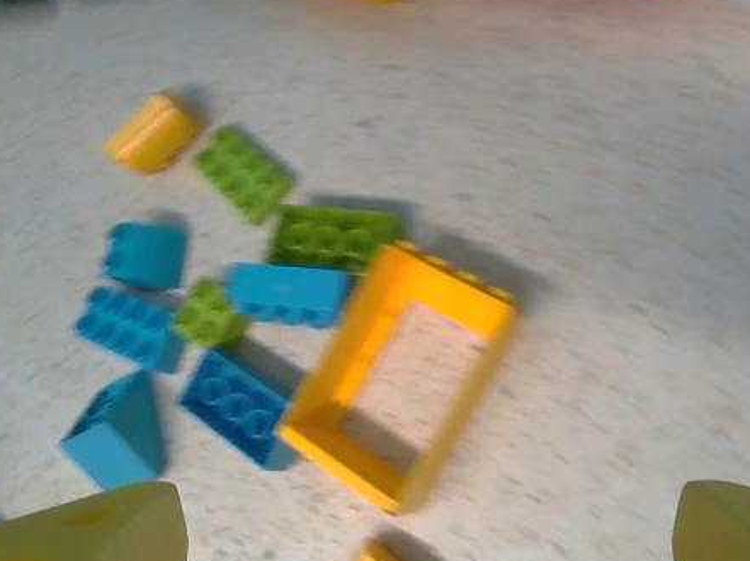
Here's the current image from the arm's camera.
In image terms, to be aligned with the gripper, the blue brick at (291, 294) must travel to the right.
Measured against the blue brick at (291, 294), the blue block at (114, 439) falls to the left in the image.
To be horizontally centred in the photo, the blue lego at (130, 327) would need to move right.
